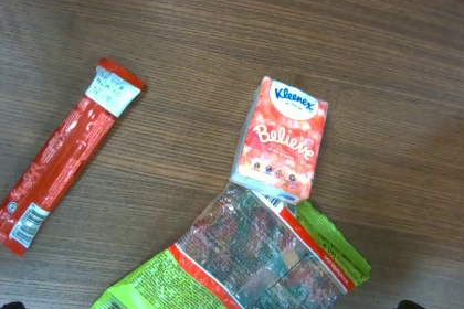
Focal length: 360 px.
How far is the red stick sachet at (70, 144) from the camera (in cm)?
25.6
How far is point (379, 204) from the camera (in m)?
0.291
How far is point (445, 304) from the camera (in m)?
0.309
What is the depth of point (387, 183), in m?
0.290
